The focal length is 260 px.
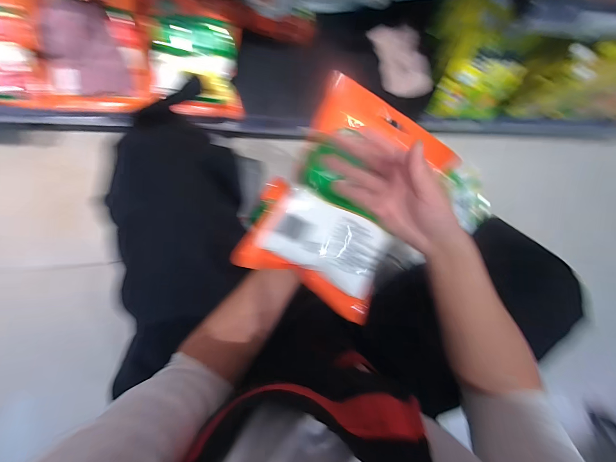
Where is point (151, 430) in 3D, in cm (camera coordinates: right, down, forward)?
(-12.2, 15.6, 20.5)

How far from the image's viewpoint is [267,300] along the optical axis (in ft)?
1.07

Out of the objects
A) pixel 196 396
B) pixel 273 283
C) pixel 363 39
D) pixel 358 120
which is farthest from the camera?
pixel 363 39

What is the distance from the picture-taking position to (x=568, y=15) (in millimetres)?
383

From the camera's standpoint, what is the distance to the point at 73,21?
443mm

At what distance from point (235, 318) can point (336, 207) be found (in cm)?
18.0

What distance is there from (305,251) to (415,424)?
18.2cm

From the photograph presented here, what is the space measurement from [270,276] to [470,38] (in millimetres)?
587

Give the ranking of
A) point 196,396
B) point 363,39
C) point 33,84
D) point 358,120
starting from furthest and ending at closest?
1. point 363,39
2. point 33,84
3. point 358,120
4. point 196,396

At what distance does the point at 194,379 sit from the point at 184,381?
0.043 feet

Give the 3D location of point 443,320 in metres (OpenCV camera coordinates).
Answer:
(0.164, 0.109, 0.318)

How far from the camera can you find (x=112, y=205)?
27.8cm

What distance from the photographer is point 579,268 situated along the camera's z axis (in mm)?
1521

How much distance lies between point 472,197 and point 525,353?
0.62 meters

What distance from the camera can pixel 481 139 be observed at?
2.518 feet

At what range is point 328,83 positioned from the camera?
292 millimetres

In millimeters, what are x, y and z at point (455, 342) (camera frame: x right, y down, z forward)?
(174, 131, 309)

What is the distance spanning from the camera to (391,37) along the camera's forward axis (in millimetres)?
601

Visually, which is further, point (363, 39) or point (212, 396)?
point (363, 39)

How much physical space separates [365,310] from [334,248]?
0.09m

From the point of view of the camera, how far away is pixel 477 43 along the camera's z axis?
505 mm

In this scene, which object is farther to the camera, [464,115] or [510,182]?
[510,182]

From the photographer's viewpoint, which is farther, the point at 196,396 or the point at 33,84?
the point at 33,84
